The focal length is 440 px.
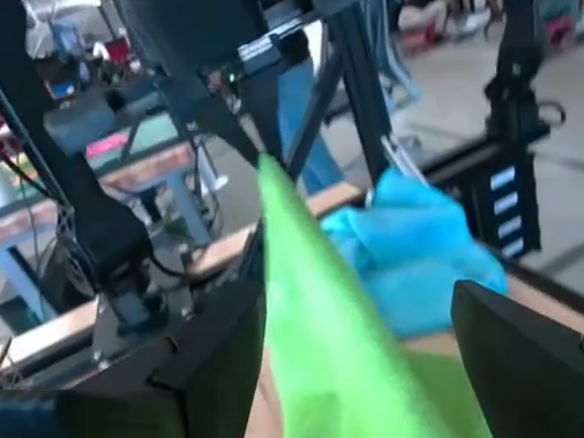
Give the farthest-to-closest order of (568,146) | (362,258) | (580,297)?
(568,146) → (362,258) → (580,297)

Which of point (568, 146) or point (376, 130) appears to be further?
point (568, 146)

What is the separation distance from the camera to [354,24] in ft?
1.668

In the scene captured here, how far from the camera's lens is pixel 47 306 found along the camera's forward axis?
5.060 feet

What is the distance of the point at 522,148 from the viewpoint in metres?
0.628

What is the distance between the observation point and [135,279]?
0.527 meters

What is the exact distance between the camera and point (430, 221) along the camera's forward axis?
48.1 cm

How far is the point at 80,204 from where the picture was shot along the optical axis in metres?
0.475

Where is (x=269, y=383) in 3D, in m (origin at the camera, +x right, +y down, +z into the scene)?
(-0.021, 0.155, 0.410)

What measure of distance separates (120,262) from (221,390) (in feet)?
1.541

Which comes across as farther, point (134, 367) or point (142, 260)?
point (142, 260)

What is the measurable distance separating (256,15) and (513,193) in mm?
549

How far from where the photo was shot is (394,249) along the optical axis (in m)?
0.473

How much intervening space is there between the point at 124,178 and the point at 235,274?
3.467 ft

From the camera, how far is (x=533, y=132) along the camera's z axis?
0.631 m

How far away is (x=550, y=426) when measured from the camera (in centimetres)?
6.5

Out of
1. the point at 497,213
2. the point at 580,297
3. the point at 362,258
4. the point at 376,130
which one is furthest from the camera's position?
the point at 497,213

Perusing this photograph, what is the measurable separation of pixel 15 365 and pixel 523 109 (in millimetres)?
777

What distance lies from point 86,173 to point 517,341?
0.478 m

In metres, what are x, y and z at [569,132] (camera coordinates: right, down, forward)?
(1.664, -0.519, 2.483)

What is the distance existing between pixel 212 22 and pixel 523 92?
540 mm

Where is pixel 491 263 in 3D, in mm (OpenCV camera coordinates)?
(203, 45, 428)

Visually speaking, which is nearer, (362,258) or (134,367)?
(134,367)
